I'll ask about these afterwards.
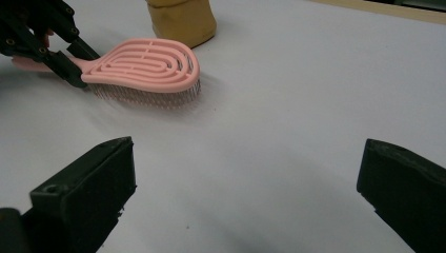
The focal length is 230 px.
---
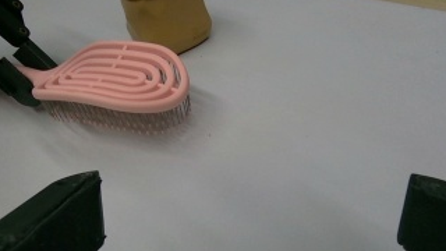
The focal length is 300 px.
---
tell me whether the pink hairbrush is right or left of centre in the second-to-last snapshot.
Left
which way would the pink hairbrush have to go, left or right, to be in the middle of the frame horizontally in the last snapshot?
Right
